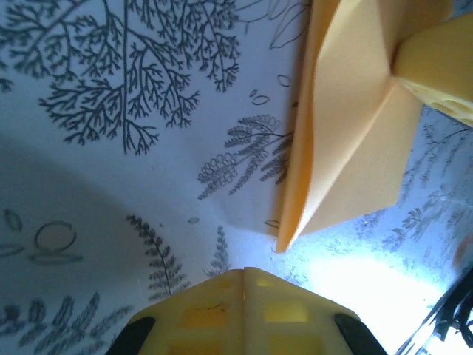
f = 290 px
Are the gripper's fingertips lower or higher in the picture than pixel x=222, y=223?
lower
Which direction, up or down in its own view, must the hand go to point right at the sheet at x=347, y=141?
up
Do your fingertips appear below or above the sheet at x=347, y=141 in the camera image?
below
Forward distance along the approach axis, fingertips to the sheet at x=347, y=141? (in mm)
36 mm
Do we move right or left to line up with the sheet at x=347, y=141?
right
